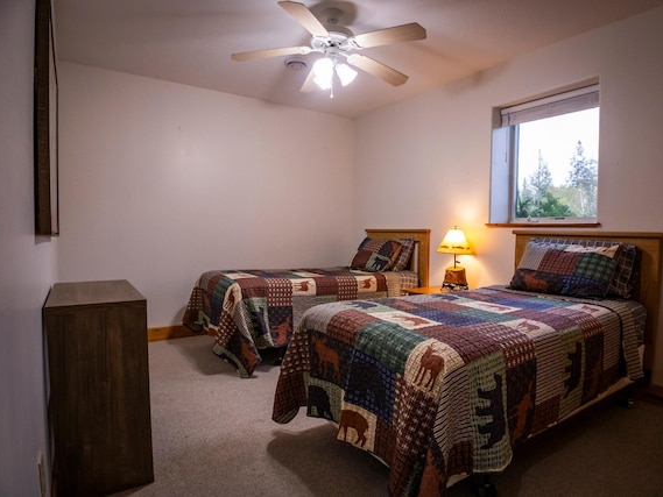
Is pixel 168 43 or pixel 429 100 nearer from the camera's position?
pixel 168 43

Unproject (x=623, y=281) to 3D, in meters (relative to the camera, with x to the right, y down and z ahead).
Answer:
(1.82, 0.20, 2.30)

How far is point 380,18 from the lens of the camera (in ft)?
8.31

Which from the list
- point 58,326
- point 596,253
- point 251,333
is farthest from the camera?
point 251,333

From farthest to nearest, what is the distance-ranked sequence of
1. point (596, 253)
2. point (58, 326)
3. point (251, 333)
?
1. point (251, 333)
2. point (596, 253)
3. point (58, 326)

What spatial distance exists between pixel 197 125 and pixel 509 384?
145 inches

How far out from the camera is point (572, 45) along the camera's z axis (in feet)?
8.85

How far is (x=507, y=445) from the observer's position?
1.36 meters

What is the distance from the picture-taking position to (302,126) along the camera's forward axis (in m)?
4.54

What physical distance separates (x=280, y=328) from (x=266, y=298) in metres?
0.26

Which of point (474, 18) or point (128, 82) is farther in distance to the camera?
point (128, 82)

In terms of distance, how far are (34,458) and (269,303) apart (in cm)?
194

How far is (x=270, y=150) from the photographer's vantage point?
4.36 m

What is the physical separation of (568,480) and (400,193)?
3092 mm

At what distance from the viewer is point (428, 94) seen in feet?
12.6

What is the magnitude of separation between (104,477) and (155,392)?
99 cm

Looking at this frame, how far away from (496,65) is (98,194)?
366 centimetres

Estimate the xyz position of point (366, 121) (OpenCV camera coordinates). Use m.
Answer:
(0.44, -1.56, 4.70)

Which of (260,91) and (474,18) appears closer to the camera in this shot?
(474,18)

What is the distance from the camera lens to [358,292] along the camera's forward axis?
3387mm

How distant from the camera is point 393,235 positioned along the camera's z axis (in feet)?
14.1

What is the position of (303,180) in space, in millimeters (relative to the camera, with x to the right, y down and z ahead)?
(-326, -807, 4598)

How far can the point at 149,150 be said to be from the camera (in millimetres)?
3729
